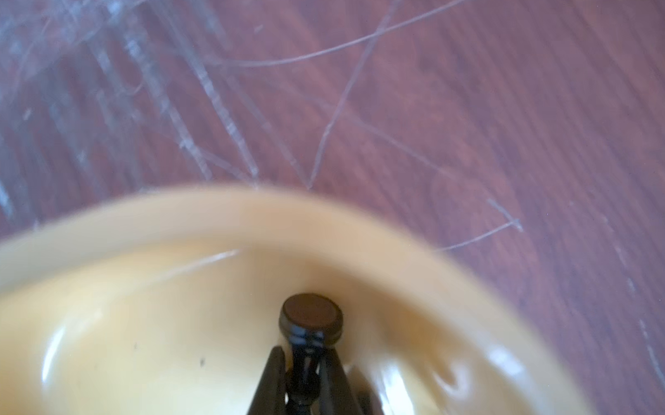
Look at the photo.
the spot at (x=534, y=218) depth: 0.098 m
the spot at (x=315, y=12) depth from viewpoint: 0.090 m
depth at the spot at (x=238, y=326): 0.096 m
viewer distance to the spot at (x=217, y=101): 0.092 m
the spot at (x=580, y=133) range from camera: 0.096 m
d(the spot at (x=315, y=12), the spot at (x=534, y=218)): 0.095 m
measured depth of the spot at (x=306, y=80): 0.092 m
